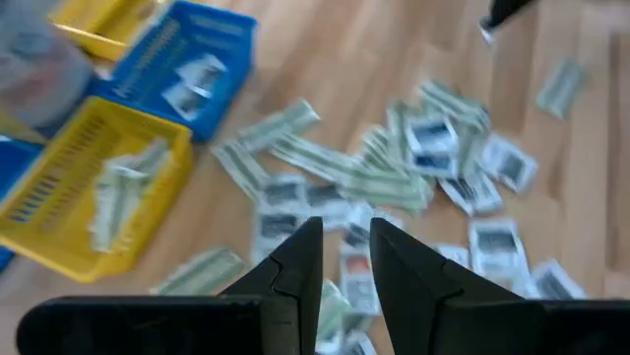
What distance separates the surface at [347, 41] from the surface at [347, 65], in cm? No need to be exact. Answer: 4cm.
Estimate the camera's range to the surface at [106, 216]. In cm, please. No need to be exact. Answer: 30cm.
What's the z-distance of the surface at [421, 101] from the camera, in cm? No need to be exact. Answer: 37cm.
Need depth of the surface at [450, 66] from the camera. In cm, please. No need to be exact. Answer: 40cm.
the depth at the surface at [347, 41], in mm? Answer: 416mm.
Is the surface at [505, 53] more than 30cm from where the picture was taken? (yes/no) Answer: Yes.
